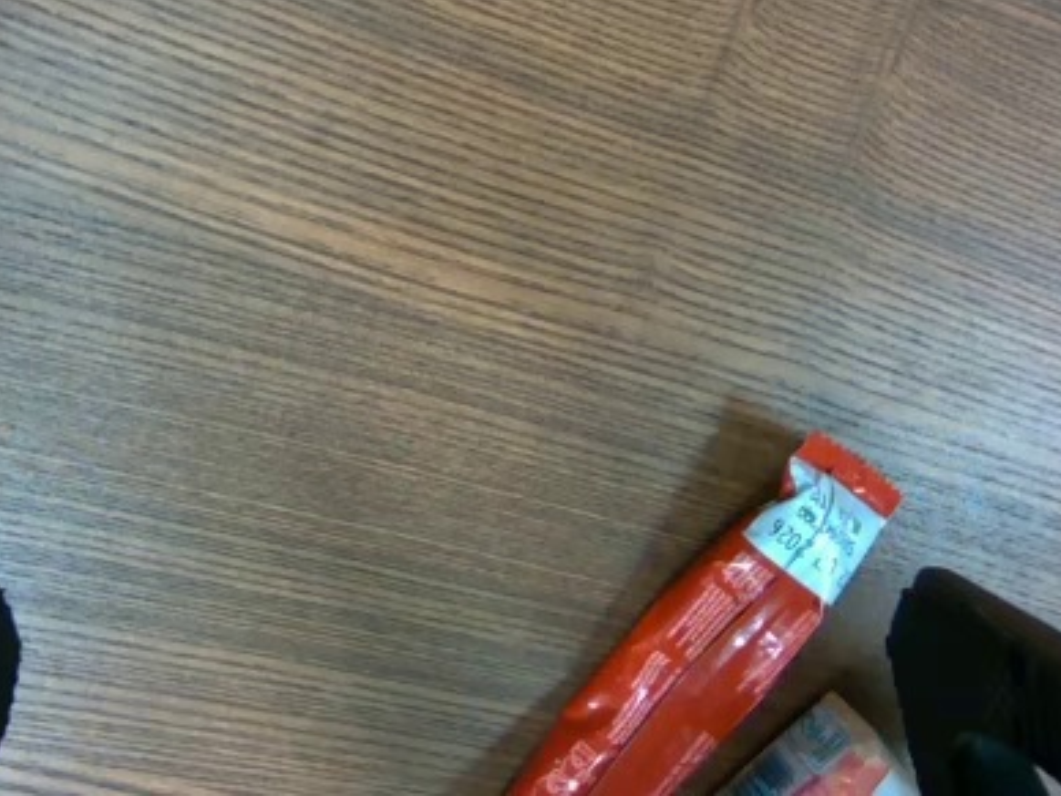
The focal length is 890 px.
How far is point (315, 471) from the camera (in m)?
0.191
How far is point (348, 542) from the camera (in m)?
0.194
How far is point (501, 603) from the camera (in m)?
0.202
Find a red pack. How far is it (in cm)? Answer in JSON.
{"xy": [679, 685], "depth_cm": 19.8}
